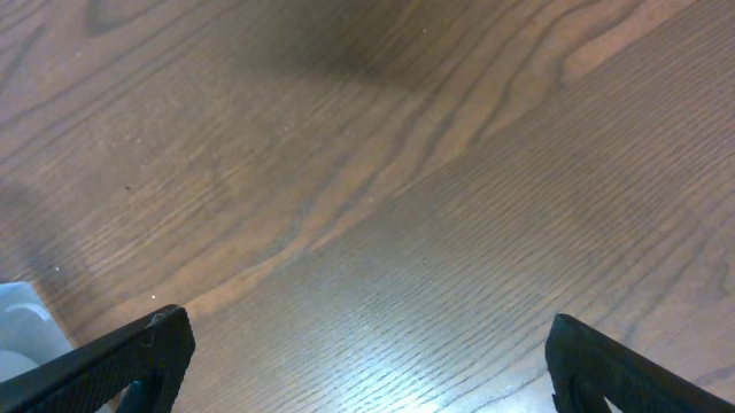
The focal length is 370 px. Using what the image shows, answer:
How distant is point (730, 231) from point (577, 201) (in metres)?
0.099

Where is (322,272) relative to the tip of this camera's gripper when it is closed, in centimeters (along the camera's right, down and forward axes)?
(-3.2, 1.6, 18.7)

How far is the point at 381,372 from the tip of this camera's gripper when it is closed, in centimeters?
20.3

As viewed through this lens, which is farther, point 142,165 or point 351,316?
point 142,165

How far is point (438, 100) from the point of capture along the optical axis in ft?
0.889

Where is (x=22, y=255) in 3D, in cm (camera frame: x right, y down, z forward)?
(-29.0, 4.3, 31.4)

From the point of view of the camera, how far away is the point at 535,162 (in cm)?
26.3

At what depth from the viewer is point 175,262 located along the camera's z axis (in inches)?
11.69

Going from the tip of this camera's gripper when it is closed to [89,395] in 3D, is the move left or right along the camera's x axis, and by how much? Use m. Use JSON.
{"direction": "left", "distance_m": 0.048}

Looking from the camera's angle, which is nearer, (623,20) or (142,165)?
(623,20)

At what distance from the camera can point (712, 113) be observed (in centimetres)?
24.9

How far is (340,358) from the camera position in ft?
0.920

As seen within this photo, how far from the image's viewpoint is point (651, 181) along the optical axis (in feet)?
0.831

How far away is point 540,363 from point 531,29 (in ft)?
0.779

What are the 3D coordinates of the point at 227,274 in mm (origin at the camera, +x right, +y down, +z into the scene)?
(-107, 55, 291)

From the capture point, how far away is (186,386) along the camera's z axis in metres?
0.296

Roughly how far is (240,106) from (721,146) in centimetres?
34.1

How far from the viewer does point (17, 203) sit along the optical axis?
31.4 cm

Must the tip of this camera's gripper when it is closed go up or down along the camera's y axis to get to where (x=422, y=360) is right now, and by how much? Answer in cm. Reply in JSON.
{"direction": "down", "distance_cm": 8.0}

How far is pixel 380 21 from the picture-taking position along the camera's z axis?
27.6 cm

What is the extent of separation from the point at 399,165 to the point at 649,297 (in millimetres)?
195

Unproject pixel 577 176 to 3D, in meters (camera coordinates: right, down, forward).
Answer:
(0.149, -0.020, 0.259)

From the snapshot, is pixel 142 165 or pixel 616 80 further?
pixel 142 165

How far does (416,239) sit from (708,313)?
7.93 inches

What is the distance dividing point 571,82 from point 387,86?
0.129 m
